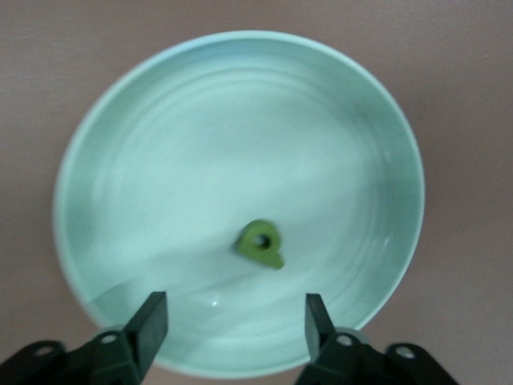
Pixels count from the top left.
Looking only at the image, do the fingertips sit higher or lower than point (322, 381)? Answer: higher
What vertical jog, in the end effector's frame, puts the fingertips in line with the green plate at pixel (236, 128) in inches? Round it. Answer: 4 inches up
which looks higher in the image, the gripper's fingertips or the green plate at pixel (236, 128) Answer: the green plate at pixel (236, 128)
